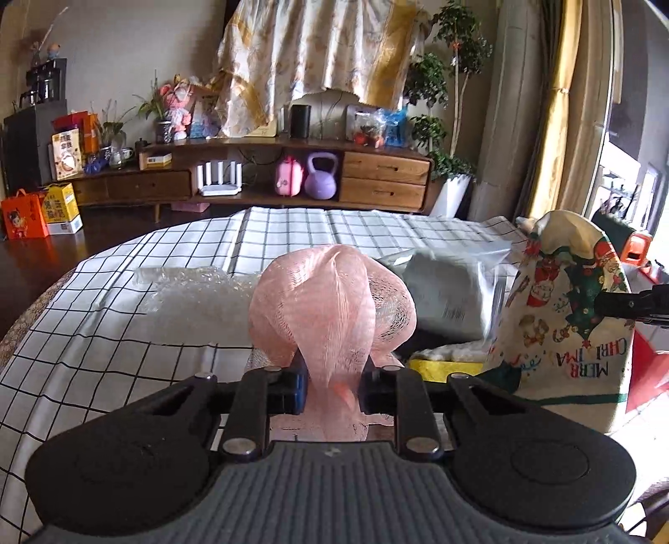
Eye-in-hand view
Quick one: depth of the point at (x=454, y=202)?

Close to 1.84 metres.

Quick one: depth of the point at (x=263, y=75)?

Close to 1.50 metres.

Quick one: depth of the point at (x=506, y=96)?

Close to 1.44 metres.

